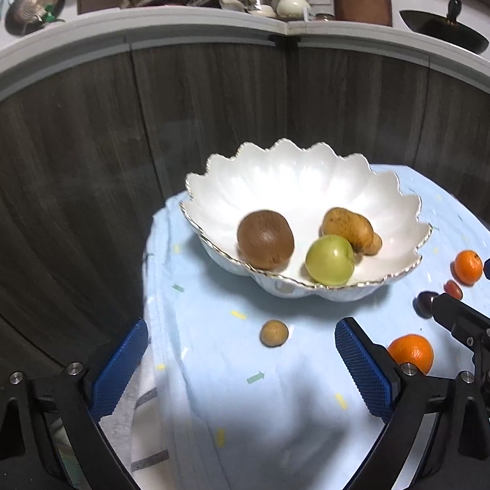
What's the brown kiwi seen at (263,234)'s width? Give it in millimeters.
52 millimeters
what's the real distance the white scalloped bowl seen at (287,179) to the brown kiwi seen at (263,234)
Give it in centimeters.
17.5 centimeters
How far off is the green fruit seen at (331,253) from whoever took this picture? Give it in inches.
7.8 inches
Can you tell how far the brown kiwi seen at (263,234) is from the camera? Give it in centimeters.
21.3 centimeters
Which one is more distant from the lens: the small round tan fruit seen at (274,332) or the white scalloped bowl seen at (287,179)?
the white scalloped bowl
